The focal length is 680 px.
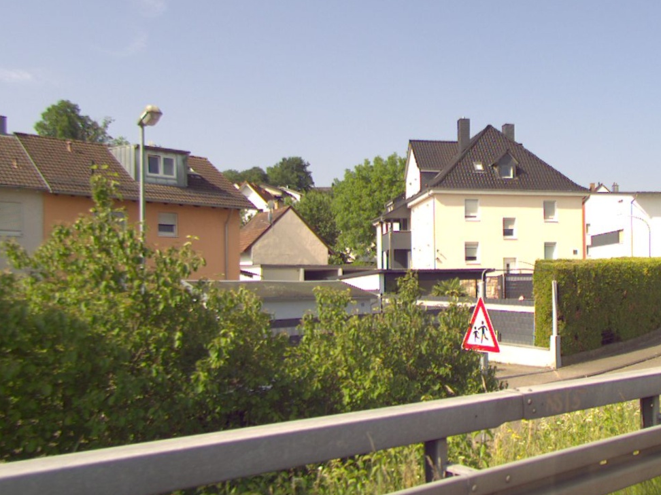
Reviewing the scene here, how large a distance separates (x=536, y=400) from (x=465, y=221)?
88.2ft

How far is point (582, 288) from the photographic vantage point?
22929 mm

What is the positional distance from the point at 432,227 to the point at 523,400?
89.8 ft

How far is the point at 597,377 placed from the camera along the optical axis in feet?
65.5

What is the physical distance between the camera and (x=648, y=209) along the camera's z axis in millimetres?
61810

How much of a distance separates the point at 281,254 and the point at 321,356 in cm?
4366

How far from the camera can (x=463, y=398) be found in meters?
17.7

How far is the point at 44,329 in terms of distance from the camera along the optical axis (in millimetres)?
4255

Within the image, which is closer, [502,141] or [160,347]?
[160,347]

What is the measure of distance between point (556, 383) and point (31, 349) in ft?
57.6

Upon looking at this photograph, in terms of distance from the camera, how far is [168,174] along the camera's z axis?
31638 mm

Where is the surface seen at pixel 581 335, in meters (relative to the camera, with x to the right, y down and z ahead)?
(8.84, 2.96, 22.74)

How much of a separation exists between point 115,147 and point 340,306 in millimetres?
28505

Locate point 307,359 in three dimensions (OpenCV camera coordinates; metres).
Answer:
(-0.19, 0.95, 5.96)

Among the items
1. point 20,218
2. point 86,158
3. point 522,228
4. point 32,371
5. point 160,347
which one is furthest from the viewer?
point 522,228

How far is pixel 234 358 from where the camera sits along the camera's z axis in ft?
18.5

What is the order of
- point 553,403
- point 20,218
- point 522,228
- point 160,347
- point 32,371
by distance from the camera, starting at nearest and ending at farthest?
1. point 32,371
2. point 160,347
3. point 553,403
4. point 20,218
5. point 522,228

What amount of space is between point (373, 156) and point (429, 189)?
32.9 metres

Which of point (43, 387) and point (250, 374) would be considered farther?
point (250, 374)

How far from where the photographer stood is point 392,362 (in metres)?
6.78

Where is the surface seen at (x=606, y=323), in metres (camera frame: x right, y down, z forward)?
(10.16, 2.67, 23.67)

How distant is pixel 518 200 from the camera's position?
43.5 m

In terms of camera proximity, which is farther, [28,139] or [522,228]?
[522,228]
